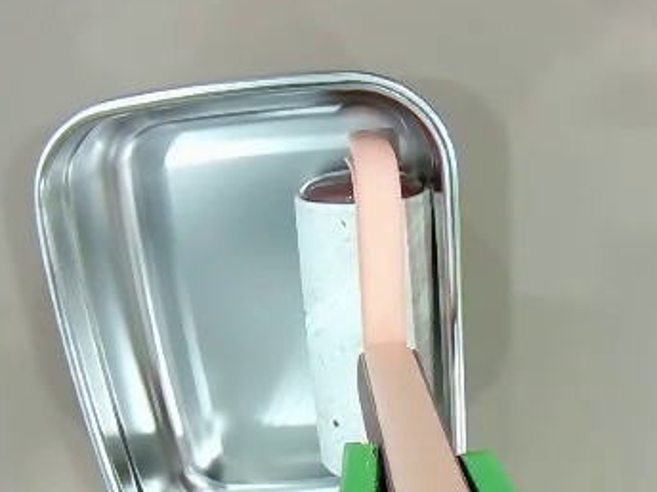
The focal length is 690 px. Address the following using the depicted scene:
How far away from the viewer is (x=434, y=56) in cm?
23.8

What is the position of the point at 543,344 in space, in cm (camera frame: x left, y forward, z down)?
(-8.6, 26.7, 3.9)

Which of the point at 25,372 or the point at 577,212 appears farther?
the point at 25,372

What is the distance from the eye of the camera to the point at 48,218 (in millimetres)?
205

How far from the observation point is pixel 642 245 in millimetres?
253

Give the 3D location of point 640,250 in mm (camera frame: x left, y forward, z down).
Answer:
(-122, 253, 0)

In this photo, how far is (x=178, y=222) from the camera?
261 millimetres

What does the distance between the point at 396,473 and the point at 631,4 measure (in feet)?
0.629

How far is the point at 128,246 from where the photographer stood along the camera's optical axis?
257 millimetres

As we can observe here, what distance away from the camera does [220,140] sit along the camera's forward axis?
0.819 feet

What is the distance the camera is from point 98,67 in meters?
0.246

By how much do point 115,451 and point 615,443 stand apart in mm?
210

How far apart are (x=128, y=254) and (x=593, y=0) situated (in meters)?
0.195

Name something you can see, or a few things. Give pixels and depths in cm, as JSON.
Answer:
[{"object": "white roll", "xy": [329, 309], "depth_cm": 21.8}]

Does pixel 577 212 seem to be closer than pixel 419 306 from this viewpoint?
No

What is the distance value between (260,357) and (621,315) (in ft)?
0.485

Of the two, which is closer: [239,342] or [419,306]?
[419,306]

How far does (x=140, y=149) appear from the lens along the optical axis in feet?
0.818
